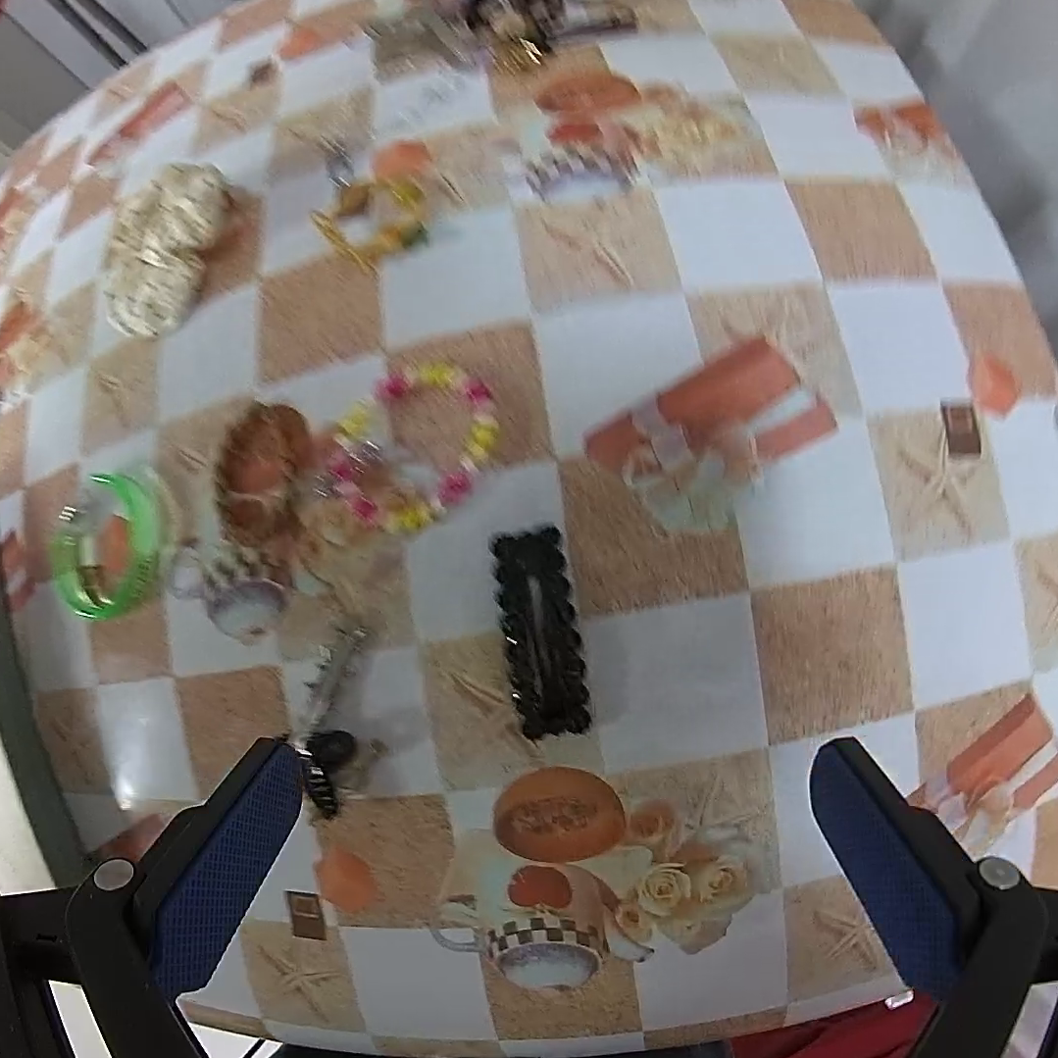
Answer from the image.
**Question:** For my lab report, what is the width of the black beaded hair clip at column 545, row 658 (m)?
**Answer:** Just about 0.027 metres.

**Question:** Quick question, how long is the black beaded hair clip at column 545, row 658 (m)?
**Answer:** 0.077 metres end to end.

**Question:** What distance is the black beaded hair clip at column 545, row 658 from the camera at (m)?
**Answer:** About 0.220 metres.

